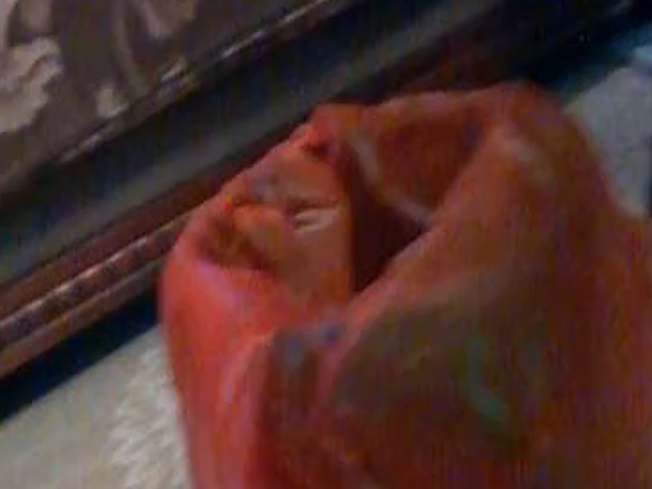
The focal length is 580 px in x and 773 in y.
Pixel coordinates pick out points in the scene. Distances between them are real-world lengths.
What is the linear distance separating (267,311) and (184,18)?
20.16 inches

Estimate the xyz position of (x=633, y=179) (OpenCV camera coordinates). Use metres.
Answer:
(0.398, -0.060, 0.843)

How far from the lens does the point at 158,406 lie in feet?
2.412

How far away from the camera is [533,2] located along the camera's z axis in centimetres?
105.6

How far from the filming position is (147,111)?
703mm

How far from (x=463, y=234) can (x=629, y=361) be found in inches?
3.47

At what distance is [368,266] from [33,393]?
0.677 meters

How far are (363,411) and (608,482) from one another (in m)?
0.107

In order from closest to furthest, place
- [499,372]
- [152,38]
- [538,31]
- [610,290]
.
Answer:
1. [499,372]
2. [610,290]
3. [152,38]
4. [538,31]

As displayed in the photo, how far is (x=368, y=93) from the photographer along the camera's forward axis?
37.11 inches

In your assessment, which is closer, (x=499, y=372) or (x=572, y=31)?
(x=499, y=372)

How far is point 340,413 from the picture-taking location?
0.235 meters

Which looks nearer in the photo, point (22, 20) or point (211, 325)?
point (211, 325)

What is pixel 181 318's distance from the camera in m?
0.305

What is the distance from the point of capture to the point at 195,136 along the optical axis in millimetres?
821

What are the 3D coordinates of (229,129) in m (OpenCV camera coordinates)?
(-0.141, -0.123, 0.845)

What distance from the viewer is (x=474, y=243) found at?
0.798 ft

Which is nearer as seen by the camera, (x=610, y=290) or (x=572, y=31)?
(x=610, y=290)

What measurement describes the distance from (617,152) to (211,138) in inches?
22.90

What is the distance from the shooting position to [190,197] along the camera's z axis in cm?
82.5

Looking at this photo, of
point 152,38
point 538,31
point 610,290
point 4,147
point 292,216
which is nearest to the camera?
point 610,290

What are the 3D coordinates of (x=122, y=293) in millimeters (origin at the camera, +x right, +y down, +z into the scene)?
(-288, 51, 791)

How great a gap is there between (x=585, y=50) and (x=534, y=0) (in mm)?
259
